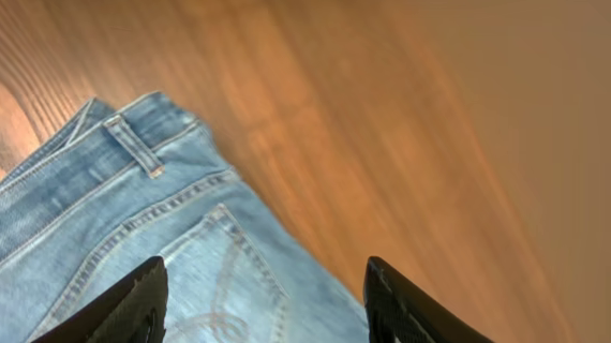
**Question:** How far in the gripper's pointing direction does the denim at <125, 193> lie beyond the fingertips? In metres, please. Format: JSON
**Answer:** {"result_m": 0.176}

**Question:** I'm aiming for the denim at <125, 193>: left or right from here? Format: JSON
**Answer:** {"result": "left"}

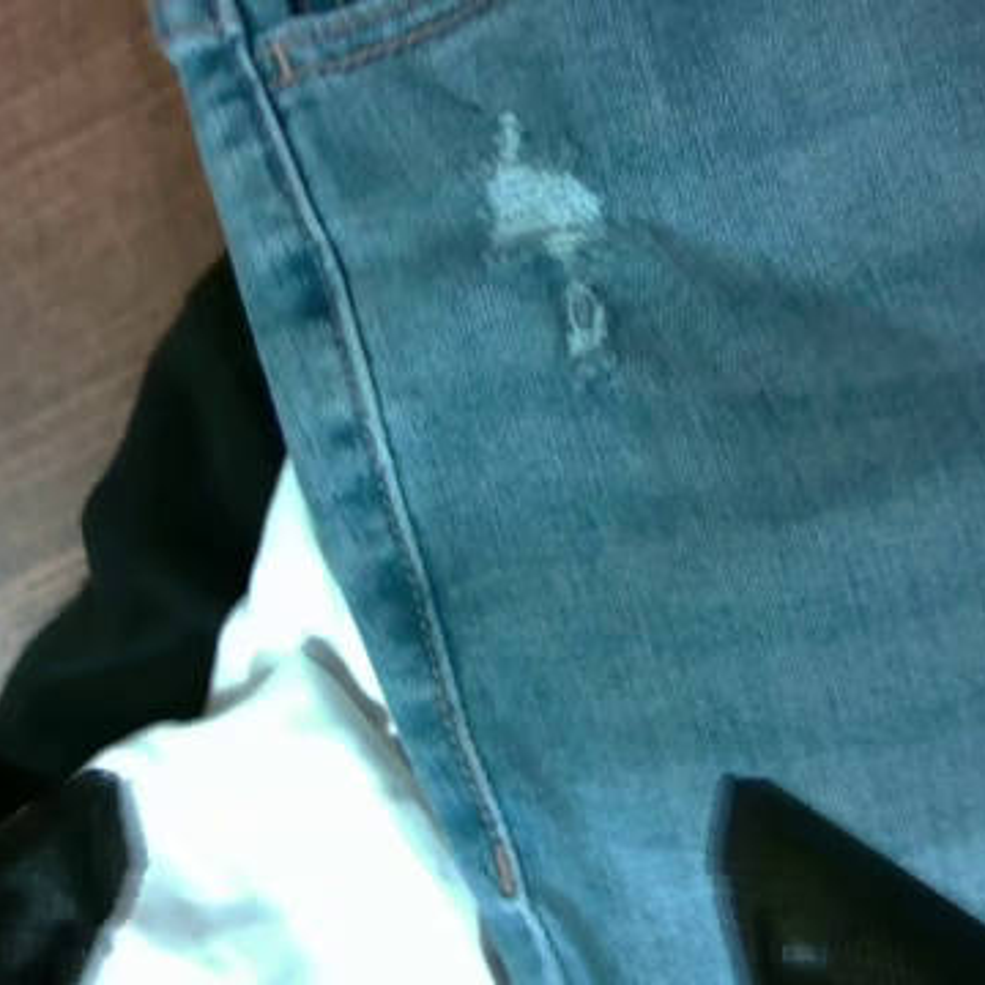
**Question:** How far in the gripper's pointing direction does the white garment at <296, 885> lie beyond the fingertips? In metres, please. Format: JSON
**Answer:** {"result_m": 0.045}

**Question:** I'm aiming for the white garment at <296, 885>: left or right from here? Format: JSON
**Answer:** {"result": "left"}

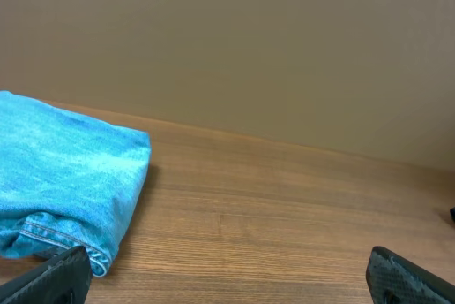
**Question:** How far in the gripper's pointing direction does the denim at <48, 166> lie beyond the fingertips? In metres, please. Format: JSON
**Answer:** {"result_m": 0.204}

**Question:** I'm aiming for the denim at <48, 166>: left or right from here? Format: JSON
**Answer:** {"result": "left"}

